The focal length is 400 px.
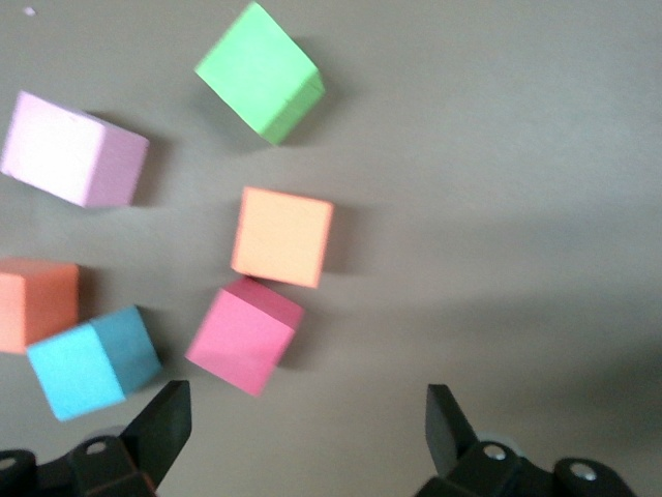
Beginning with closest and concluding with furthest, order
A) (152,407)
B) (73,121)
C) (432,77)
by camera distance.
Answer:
(152,407) → (73,121) → (432,77)

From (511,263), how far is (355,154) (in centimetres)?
15.8

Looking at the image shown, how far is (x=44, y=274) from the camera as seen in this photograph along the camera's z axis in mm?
318

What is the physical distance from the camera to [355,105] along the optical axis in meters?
0.323

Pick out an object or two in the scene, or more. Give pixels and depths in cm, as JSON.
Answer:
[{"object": "red block", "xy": [247, 333], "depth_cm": 29.0}]

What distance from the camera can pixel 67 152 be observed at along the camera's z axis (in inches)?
10.97

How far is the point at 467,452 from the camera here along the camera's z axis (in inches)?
4.24

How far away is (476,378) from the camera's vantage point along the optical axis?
13.66 inches

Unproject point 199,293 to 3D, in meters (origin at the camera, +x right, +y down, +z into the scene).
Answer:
(-0.118, 0.035, 0.349)

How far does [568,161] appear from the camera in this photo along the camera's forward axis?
0.321 meters

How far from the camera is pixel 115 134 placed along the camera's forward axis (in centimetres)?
29.0

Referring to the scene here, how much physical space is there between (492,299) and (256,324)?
197 millimetres

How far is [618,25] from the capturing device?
0.308 meters

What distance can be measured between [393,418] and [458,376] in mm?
69

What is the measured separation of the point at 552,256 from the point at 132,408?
0.394m

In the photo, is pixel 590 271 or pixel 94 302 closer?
pixel 590 271

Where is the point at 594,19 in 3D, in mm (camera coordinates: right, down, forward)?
(201, -181, 308)

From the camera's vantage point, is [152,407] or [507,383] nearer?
[152,407]
